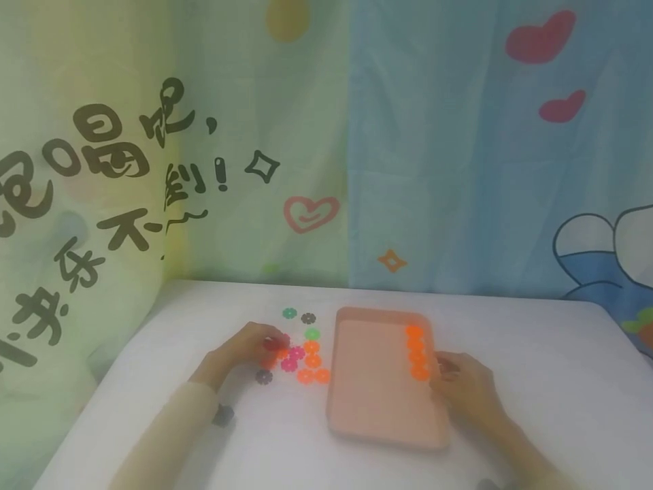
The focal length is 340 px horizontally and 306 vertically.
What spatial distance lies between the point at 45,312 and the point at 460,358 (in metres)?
0.645

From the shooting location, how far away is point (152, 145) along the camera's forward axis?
52.0 cm

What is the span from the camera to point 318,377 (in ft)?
2.037

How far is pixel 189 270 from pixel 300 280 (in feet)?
0.930

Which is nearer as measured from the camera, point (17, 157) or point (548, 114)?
point (17, 157)

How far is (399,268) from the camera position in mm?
764

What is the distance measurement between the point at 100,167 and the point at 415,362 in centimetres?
67.0

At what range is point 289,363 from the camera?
0.643m

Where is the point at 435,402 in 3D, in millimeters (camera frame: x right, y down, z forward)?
(179, 292, 588)

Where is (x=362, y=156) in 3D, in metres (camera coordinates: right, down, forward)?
(0.060, -0.170, 0.598)

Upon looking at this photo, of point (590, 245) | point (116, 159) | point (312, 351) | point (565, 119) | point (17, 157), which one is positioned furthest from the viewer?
point (590, 245)

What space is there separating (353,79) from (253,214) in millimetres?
354

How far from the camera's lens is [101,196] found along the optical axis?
528 mm

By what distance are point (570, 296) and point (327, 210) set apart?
0.563 m

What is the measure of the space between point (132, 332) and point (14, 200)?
0.385 metres

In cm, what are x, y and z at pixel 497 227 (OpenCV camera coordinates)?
(31.8, -3.7, 68.3)

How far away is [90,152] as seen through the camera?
1.606 feet

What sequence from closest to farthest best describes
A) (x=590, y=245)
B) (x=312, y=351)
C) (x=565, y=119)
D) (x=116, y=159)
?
(x=116, y=159) < (x=565, y=119) < (x=312, y=351) < (x=590, y=245)

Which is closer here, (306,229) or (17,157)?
(17,157)

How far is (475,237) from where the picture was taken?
69.4 cm

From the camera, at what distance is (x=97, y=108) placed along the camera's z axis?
1.507 ft

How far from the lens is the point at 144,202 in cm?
57.1

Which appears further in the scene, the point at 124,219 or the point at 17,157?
the point at 124,219
